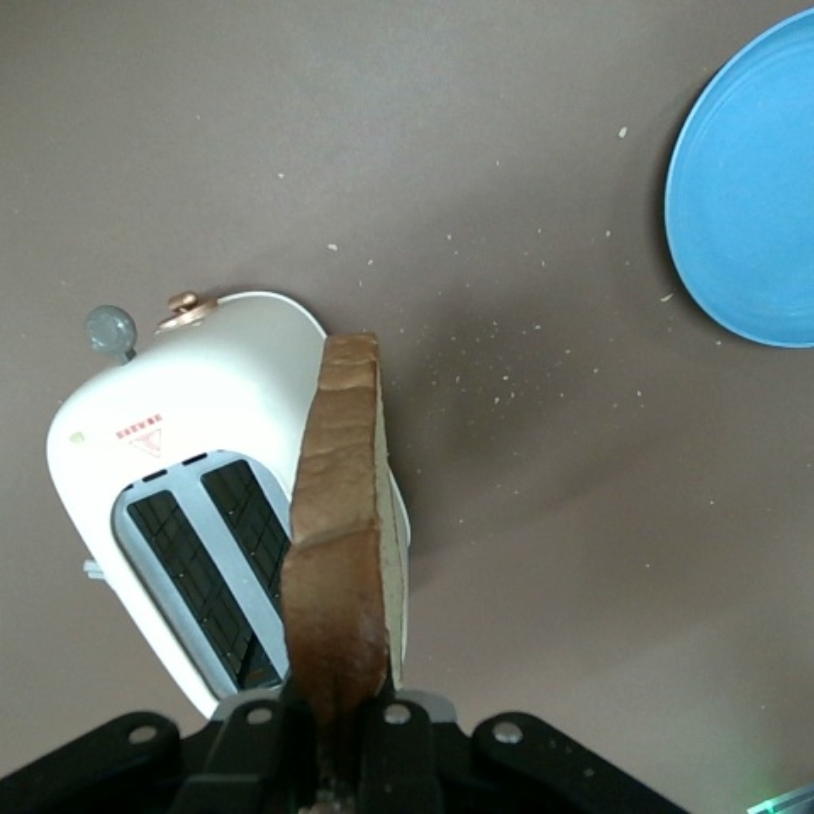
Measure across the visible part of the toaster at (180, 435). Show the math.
True span ≈ 20.6 cm
Opposite edges: (156, 652), (196, 295)
Span in the image = √((196 - 156)² + (652 - 295)²) = 359 px
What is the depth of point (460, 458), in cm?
48.3
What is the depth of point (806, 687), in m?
0.548
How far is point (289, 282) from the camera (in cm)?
44.3
